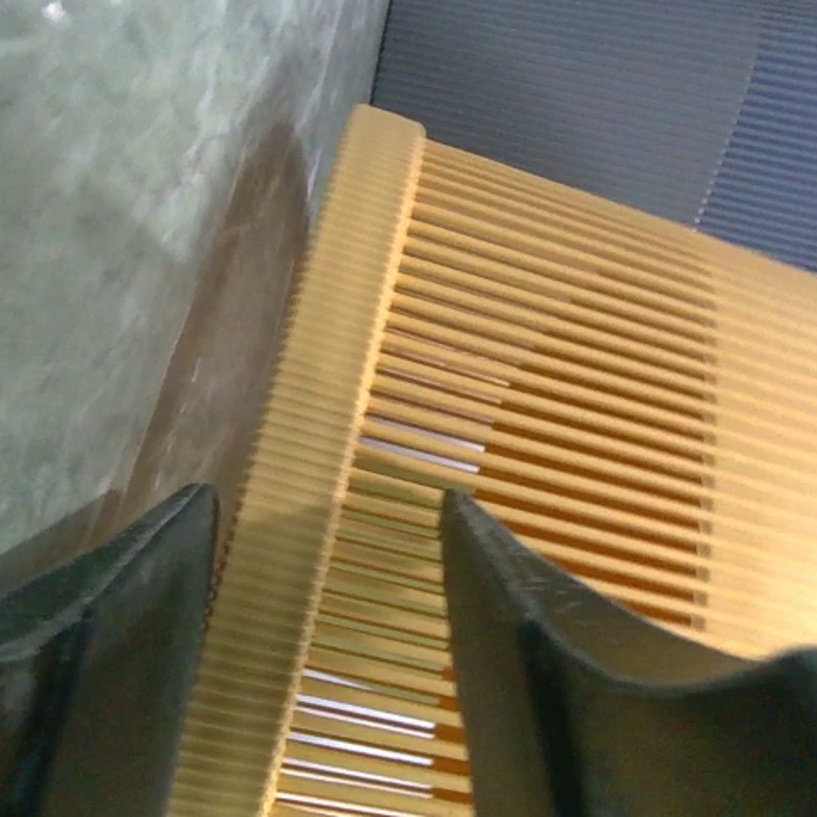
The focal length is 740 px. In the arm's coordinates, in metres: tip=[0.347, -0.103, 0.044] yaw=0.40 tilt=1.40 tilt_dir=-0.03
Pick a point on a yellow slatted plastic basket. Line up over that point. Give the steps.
Yellow slatted plastic basket: at (777, 458)
Going straight down, the gripper lands at: (327, 499)
Offset right in the image ≈ 0.030 m
Offset up in the image ≈ -0.012 m (measured in the arm's xy plane; from this camera angle, the point appears above the landing spot)
Image right, in the arm's axes = (cos(yaw), sin(yaw)) = (cos(0.40), sin(0.40)) = (0.921, 0.389)
Image up, in the arm's axes = (-sin(yaw), cos(yaw)) = (-0.389, 0.921)
Move = offset right × image right + offset up × image up = 0.030 × (0.921, 0.389) + (-0.012) × (-0.389, 0.921) = (0.032, 0.001) m
Target = tip + move = (0.347, -0.103) + (0.032, 0.001) = (0.379, -0.102) m
Length of the move = √(0.032² + 0.001²) = 0.032 m
Already lined up (within 0.02 m)? 0.032 ≥ 0.02, so no
